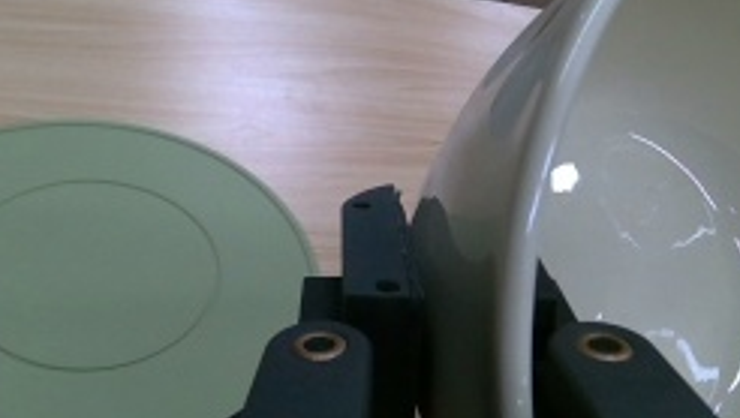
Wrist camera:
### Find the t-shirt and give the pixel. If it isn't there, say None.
None

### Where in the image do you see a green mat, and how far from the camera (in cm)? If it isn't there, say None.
(49, 299), 20.5 centimetres

